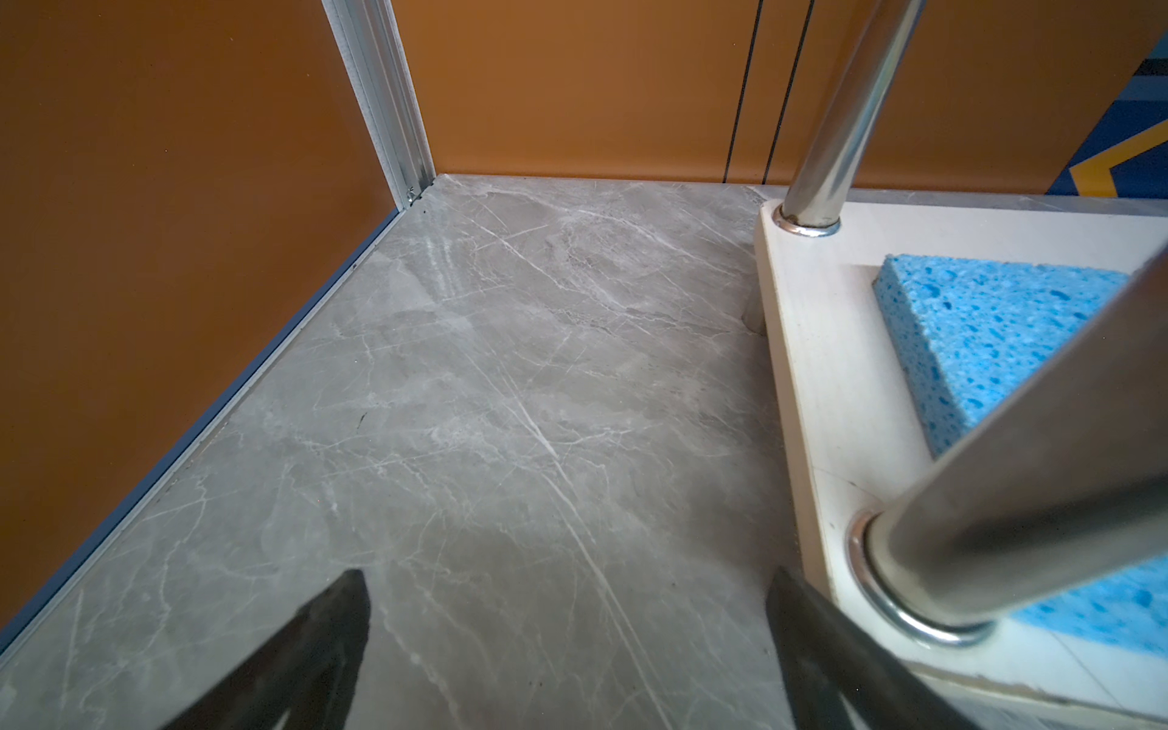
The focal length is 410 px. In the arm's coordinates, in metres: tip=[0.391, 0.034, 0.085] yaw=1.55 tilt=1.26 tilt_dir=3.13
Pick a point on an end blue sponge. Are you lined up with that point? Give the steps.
End blue sponge: pixel (979, 320)
Going straight down, the gripper lands at: (575, 670)
Error right in the image ≈ 0.136 m
Error up in the image ≈ 0.069 m
Image right, in the arm's axes = (cos(yaw), sin(yaw)) = (cos(1.55), sin(1.55)) = (0.021, 1.000)
Image up, in the arm's axes = (-sin(yaw), cos(yaw)) = (-1.000, 0.021)
Move = error right × image right + error up × image up = 0.136 × (0.021, 1.000) + 0.069 × (-1.000, 0.021) = (-0.066, 0.137) m
Target = tip + move = (0.391, 0.034) + (-0.066, 0.137) = (0.325, 0.171) m
Length of the move = √((-0.066)² + 0.137²) = 0.152 m
Lined up (within 0.02 m)? 0.152 ≥ 0.02, so no
